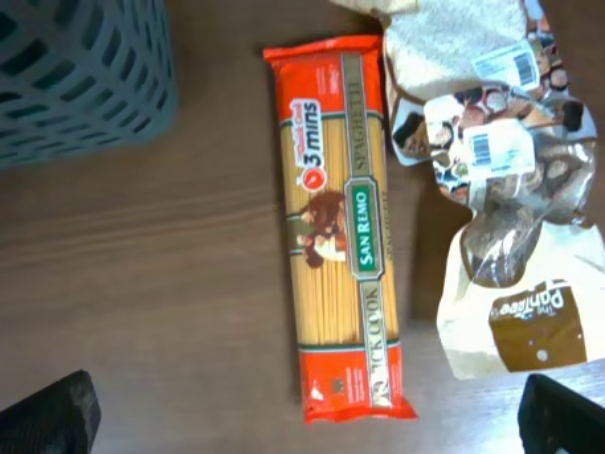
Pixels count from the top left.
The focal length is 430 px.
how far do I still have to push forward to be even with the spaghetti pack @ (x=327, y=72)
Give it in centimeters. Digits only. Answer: 29.4
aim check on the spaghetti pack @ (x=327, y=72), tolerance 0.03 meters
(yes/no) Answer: no
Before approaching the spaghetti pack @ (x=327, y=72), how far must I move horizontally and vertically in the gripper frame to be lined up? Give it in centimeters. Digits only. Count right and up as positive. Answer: 1.2, 4.9
